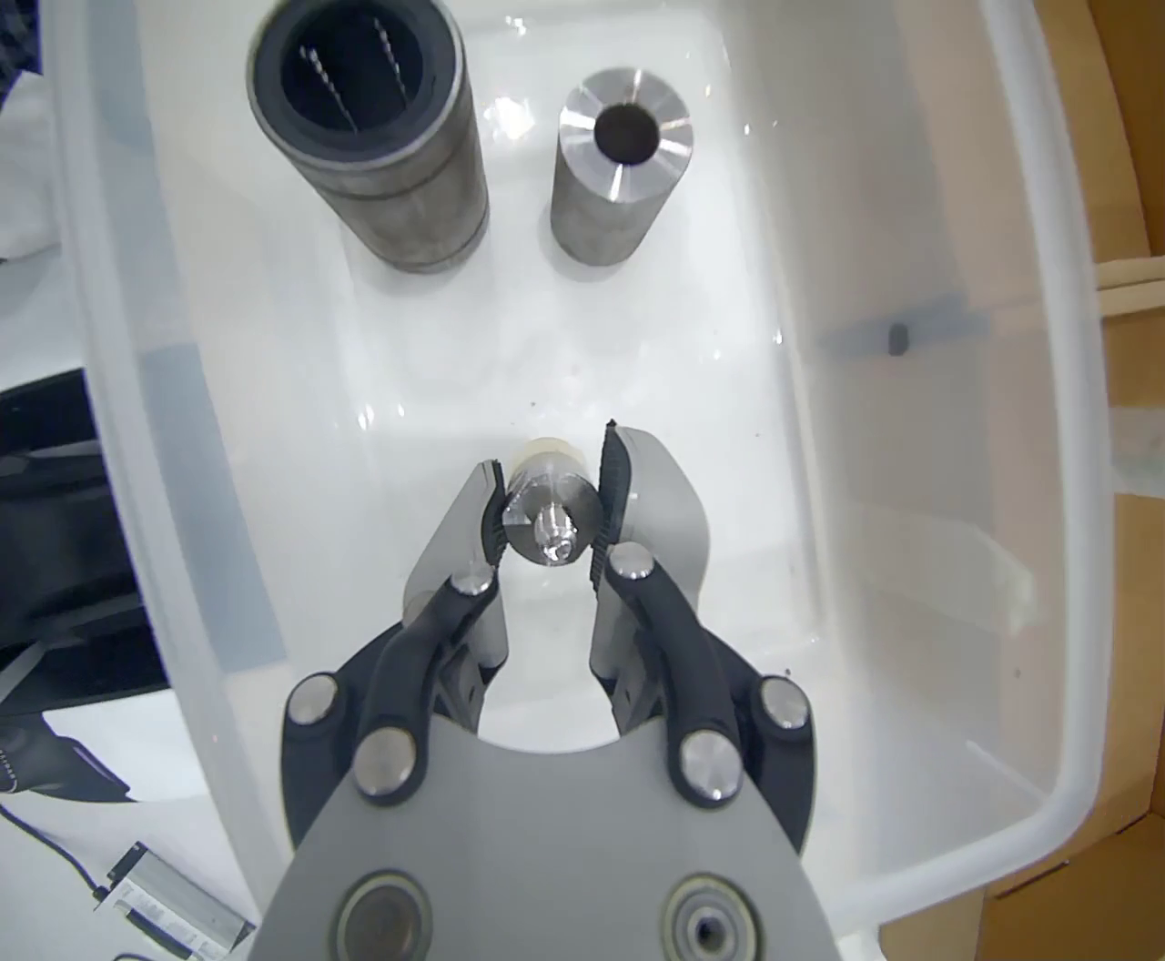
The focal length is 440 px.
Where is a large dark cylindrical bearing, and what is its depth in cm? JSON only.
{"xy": [374, 136], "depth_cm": 9.7}
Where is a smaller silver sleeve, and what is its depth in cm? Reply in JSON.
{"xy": [621, 164], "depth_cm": 12.3}
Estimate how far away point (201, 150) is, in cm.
15.5
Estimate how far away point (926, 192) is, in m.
0.104
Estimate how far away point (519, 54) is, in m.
0.161
